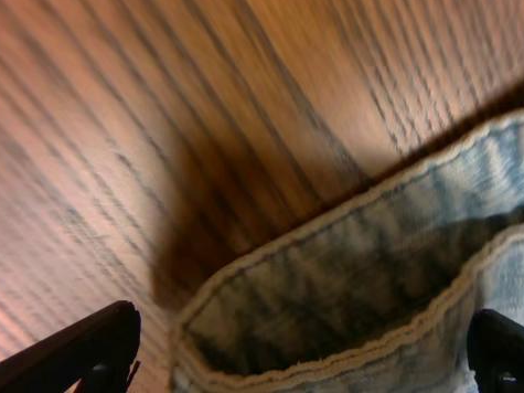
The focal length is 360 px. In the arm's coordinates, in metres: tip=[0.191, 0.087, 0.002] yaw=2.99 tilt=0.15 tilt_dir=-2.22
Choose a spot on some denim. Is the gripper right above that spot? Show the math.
Denim: pixel (335, 314)
Where the gripper would land: (300, 297)
Offset right in the picture ≈ 0.011 m
Offset up in the picture ≈ -0.006 m
Picture right, in the arm's axes = (cos(yaw), sin(yaw)) = (cos(2.99), sin(2.99)) = (-0.989, 0.151)
Picture up, in the arm's axes = (-sin(yaw), cos(yaw)) = (-0.151, -0.989)
Move = offset right × picture right + offset up × picture up = 0.011 × (-0.989, 0.151) + (-0.006) × (-0.151, -0.989) = (-0.010, 0.008) m
Goal = tip + move = (0.191, 0.087) + (-0.010, 0.008) = (0.181, 0.095) m
Length of the move = √((-0.010)² + 0.008²) = 0.013 m
Lined up (within 0.02 m)? 0.013 < 0.02, so yes
